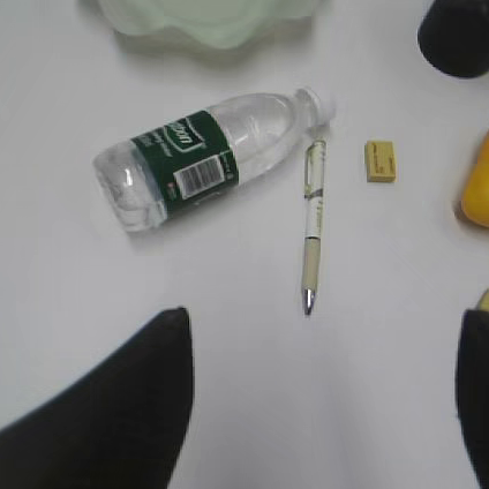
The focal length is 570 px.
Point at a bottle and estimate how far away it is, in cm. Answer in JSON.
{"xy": [164, 172], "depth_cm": 35.6}
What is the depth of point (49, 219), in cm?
38.5
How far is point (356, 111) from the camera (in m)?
0.47
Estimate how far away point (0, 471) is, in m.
0.06
